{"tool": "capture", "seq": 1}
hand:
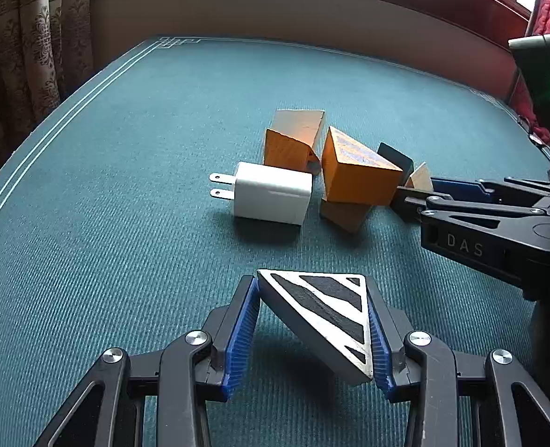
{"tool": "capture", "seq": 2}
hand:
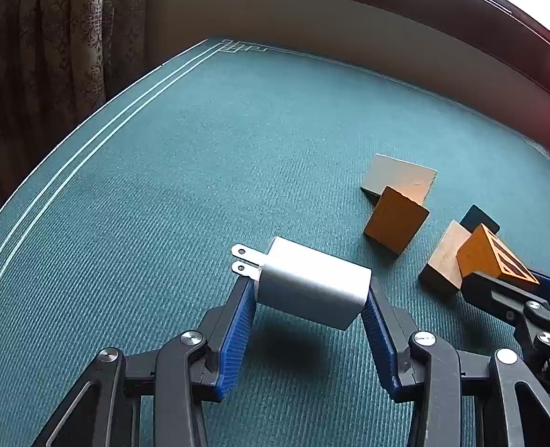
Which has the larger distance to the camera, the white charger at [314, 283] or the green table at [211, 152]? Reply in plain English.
The green table, it's more distant.
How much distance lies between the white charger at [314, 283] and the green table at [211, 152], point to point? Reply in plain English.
About 0.148 m, straight-line.
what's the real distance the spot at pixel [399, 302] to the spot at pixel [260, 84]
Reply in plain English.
Approximately 0.286 m.
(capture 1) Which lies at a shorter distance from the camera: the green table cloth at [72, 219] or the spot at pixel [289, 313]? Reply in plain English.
That would be the spot at pixel [289, 313].
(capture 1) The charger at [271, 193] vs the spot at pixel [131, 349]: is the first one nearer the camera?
no
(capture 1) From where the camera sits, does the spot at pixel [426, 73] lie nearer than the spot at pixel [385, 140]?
no
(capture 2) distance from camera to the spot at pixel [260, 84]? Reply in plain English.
0.318 m from the camera.
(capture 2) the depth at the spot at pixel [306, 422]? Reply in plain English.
Its depth is about 0.104 m.
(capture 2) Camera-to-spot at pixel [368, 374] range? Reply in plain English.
0.121 m.
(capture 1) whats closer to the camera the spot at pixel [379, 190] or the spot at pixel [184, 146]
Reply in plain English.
The spot at pixel [379, 190] is closer.
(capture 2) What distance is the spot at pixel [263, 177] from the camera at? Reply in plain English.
0.204 m or so.
